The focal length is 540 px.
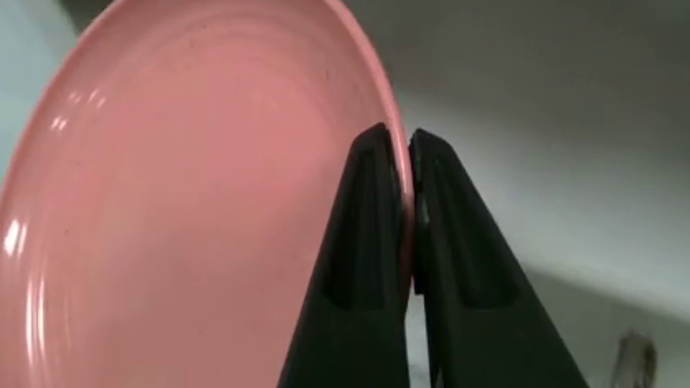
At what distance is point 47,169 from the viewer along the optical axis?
0.19 metres

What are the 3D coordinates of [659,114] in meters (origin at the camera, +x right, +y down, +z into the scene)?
(0.181, -0.045, 0.301)

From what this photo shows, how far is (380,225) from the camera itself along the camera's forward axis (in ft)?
0.30

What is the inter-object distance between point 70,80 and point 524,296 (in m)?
0.17

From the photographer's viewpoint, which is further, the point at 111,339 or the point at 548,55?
the point at 548,55

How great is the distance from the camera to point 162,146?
0.574 feet

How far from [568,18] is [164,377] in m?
0.32

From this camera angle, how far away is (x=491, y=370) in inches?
2.76

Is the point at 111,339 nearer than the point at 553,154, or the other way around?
the point at 111,339

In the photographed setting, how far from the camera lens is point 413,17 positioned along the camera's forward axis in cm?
36.2

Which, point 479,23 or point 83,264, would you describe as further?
point 479,23

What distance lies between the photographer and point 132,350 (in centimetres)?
17.0

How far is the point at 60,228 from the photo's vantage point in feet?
0.63

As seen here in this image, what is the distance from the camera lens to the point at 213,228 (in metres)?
0.16

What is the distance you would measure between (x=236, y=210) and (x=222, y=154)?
0.059 feet

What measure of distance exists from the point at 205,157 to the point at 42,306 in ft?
0.27

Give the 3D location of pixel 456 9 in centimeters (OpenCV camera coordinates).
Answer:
(7.6, -12.7, 36.1)

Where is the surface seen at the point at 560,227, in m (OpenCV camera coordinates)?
(0.110, 0.017, 0.273)

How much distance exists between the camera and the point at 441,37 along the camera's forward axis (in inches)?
13.75

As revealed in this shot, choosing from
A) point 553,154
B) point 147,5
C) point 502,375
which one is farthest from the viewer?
point 553,154

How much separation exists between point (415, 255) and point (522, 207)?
0.20 meters

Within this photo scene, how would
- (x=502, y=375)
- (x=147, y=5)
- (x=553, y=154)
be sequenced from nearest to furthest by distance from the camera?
(x=502, y=375) < (x=147, y=5) < (x=553, y=154)

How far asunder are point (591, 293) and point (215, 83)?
0.664ft
